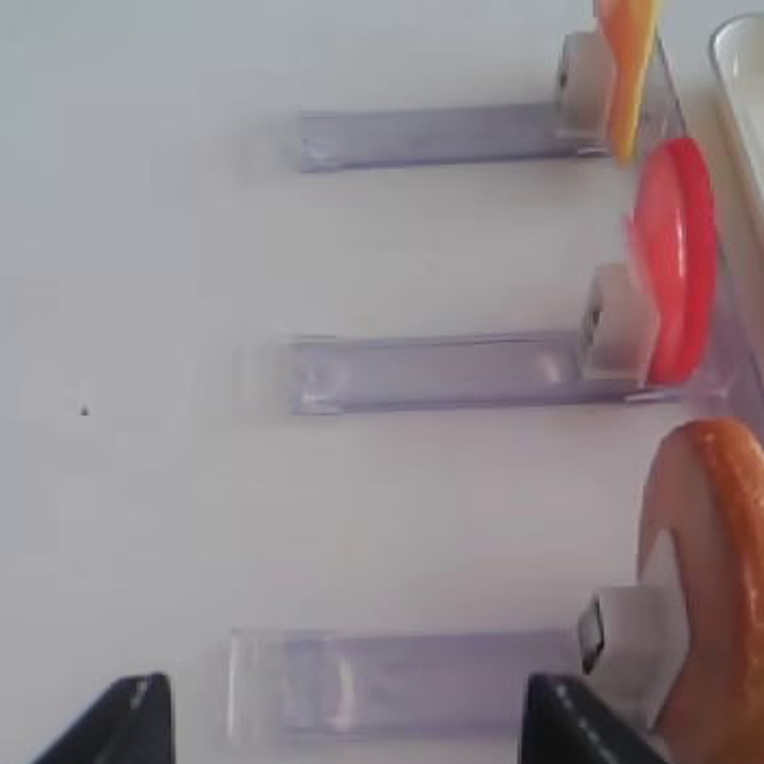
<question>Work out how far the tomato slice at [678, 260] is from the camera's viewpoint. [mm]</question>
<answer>338</answer>
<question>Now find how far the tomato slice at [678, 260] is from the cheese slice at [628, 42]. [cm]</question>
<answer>12.2</answer>
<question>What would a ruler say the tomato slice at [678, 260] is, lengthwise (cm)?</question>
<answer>8.1</answer>
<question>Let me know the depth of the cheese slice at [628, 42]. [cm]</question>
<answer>41.0</answer>
